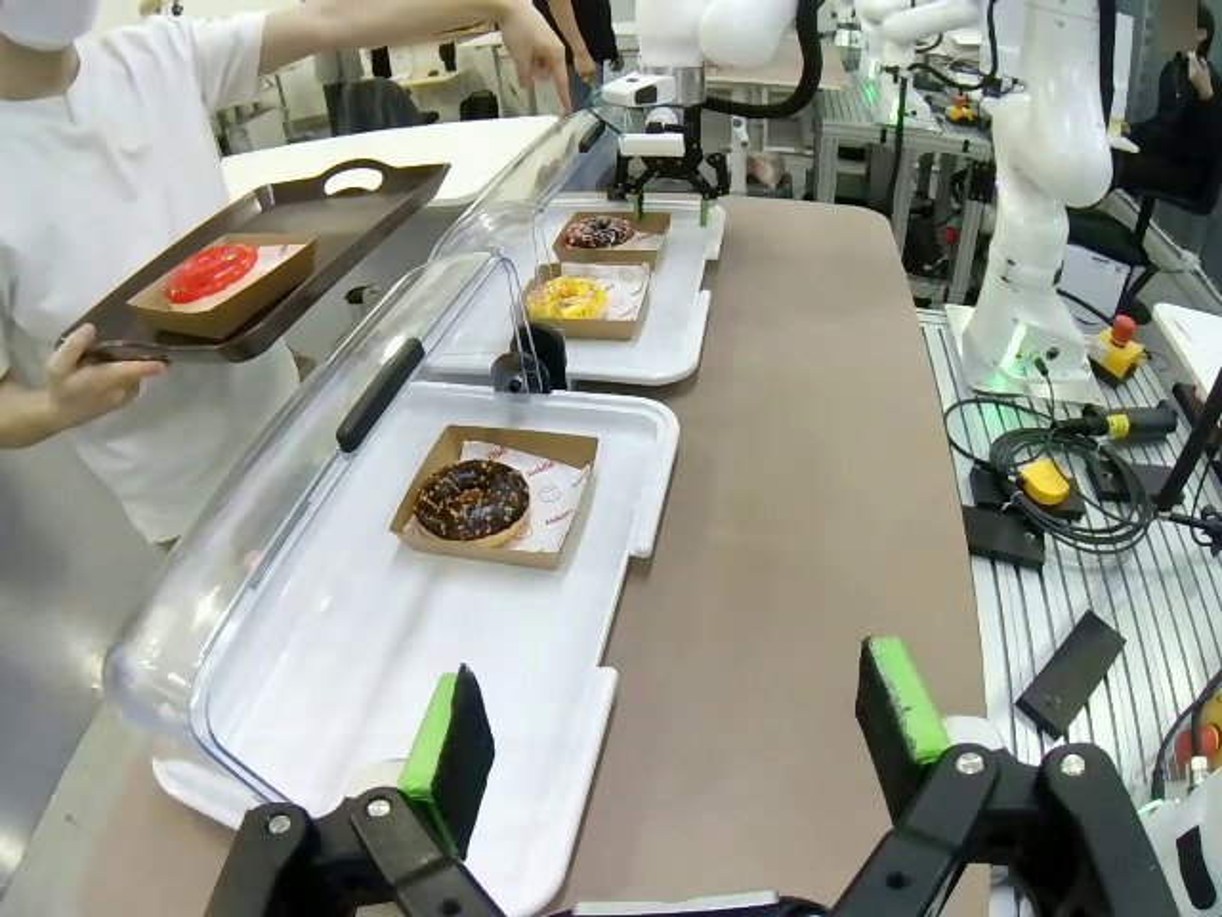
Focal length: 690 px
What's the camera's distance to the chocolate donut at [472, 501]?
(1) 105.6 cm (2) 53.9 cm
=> (2) 53.9 cm
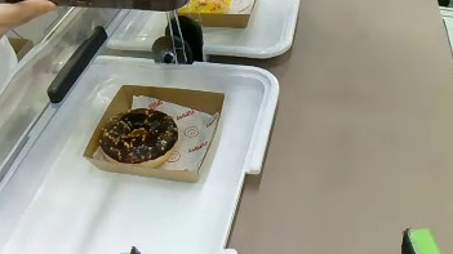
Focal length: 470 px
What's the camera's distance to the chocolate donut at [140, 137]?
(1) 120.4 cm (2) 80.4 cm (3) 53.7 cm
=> (3) 53.7 cm
